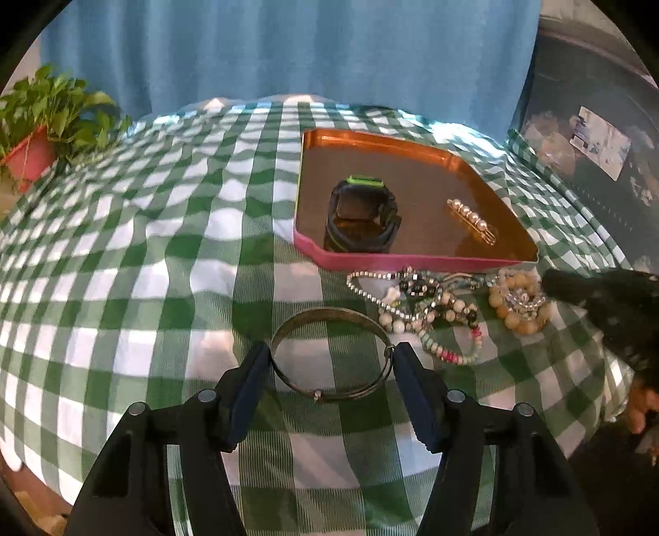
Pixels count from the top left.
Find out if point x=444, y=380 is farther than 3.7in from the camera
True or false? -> true
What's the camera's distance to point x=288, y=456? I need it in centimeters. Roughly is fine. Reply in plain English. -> In camera coordinates, point x=288, y=456 has a depth of 10cm.
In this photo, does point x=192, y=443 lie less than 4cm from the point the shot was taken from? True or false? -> false
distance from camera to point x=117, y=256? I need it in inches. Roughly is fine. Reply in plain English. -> Seen from the camera, point x=117, y=256 lies at a depth of 6in.
